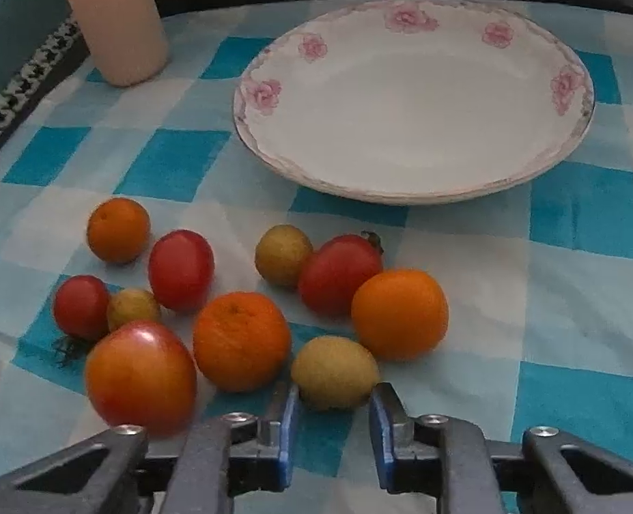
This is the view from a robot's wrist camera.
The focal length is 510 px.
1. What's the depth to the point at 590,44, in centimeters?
28.8 cm
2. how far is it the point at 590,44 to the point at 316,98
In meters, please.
0.193 m
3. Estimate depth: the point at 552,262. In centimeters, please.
19.9 cm
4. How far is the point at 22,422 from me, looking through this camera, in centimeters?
19.4 cm
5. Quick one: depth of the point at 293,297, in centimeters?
21.3 cm
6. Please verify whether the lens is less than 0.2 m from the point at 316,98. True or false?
false
